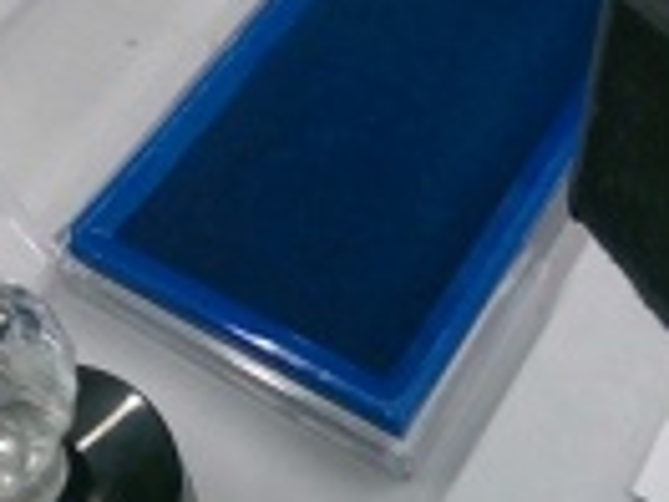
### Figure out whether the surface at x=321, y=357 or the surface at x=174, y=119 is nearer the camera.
surface at x=321, y=357

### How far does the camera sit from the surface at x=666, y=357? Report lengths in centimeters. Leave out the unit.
22.7

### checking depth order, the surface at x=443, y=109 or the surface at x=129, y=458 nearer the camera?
surface at x=129, y=458

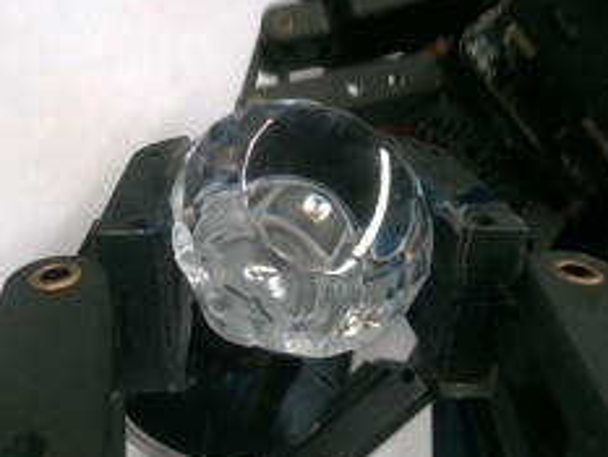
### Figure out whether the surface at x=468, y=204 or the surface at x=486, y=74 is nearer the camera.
surface at x=468, y=204

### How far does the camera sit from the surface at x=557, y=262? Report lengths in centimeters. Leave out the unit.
8.1

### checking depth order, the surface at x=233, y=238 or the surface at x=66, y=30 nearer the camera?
surface at x=233, y=238

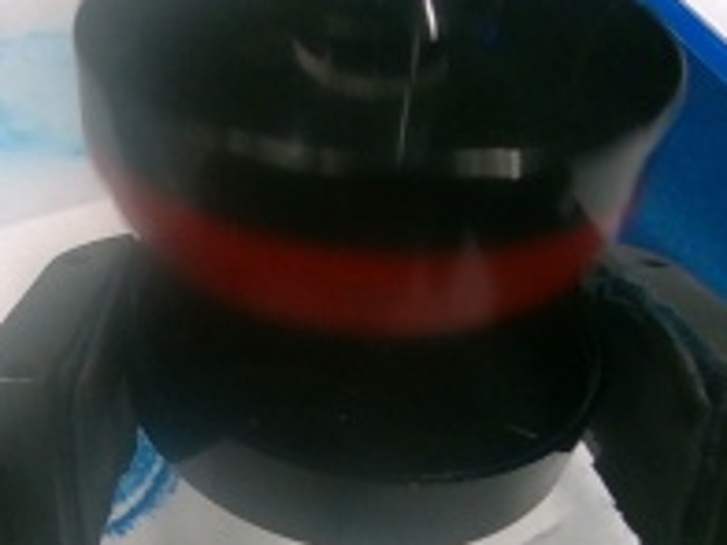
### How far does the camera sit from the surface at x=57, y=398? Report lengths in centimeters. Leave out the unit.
6.7

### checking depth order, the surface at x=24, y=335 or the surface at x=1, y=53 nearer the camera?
surface at x=24, y=335

